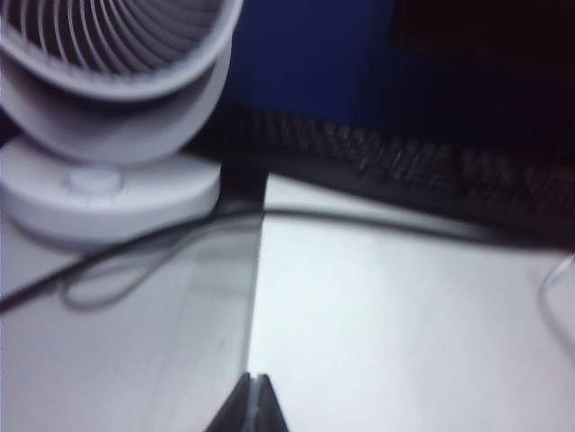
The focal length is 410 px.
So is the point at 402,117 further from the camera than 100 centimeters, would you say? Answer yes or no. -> no
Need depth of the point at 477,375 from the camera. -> 23.0 centimeters
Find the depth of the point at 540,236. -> 37.9 centimeters
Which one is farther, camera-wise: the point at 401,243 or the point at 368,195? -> the point at 368,195
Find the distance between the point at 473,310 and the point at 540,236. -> 15.5 centimeters
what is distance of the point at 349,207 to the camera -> 37.8 centimeters
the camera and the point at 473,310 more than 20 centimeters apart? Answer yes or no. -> yes
